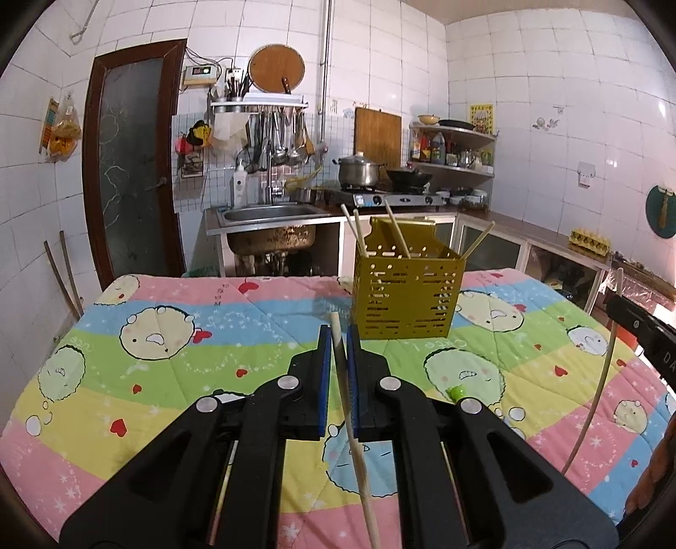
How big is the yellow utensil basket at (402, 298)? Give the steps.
True size ≈ 18.0 cm
Edge pixels: (400, 338), (415, 223)
Apparent size = √((415 - 400)² + (338 - 223)²) = 116 px
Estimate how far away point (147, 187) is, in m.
1.190
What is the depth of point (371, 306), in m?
0.359
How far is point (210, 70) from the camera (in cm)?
105.7
